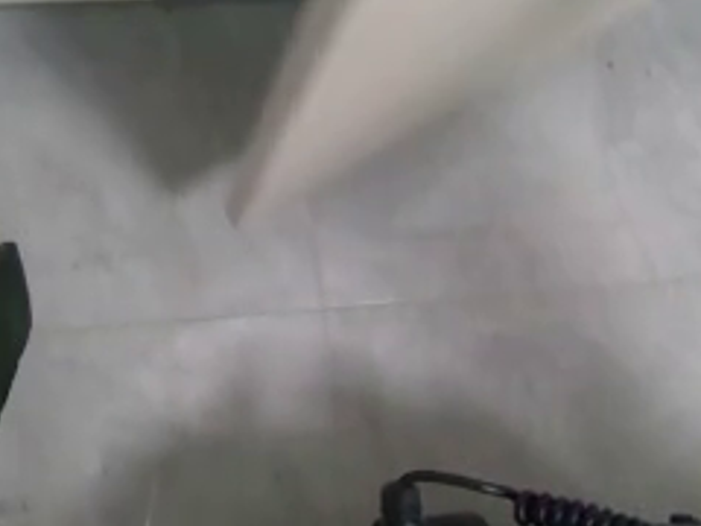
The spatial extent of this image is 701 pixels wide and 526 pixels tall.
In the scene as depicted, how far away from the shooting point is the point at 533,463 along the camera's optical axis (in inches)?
32.65

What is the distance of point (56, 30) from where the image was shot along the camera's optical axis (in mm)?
797

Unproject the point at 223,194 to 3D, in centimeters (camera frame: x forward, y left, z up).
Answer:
(80.9, 10.7, 5.8)

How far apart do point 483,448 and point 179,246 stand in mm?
309

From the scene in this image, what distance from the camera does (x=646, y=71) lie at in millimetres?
927

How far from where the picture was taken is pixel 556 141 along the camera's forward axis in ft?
2.916

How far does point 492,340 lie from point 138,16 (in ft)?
1.343

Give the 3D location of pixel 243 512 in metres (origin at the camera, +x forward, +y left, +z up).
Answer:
(0.770, 0.087, -0.202)

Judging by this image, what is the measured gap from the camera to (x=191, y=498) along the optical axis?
763 millimetres

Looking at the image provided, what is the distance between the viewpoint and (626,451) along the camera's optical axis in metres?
0.851

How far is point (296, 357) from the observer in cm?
80.0

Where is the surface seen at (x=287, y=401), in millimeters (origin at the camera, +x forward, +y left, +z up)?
(792, 53, -115)

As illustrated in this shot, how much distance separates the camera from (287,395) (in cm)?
79.3

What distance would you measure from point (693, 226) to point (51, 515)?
24.59 inches

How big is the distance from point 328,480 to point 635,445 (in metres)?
0.278

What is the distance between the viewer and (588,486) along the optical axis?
83.7cm

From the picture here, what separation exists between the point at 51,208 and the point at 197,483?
0.827 ft

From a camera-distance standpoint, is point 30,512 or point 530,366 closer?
point 30,512

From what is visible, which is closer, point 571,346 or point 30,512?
point 30,512

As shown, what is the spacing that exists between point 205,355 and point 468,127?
311 mm
